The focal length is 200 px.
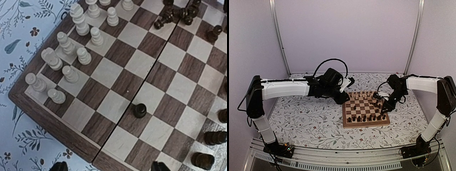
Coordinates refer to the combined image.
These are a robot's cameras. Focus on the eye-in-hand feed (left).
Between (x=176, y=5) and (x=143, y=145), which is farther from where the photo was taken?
(x=176, y=5)

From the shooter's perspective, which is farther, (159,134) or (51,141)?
(51,141)

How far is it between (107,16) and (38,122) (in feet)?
0.547

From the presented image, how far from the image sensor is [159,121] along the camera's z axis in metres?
0.218

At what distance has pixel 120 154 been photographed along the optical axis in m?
0.211

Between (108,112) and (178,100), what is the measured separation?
0.083 metres

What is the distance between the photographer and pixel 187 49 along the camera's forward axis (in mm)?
238

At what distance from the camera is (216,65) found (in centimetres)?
23.1

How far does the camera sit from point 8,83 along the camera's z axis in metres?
0.270

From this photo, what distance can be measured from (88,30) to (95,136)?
136mm

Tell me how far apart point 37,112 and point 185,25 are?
0.742 ft

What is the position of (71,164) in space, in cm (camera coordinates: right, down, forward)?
(-5.4, 10.1, 23.5)

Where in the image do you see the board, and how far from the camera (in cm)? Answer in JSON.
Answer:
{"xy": [116, 75], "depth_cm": 23.6}

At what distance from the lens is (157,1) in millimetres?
261

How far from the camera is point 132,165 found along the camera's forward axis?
0.680 ft

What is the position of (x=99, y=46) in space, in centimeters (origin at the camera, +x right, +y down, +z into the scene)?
(-1.7, -5.0, 24.8)

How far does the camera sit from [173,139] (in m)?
0.212
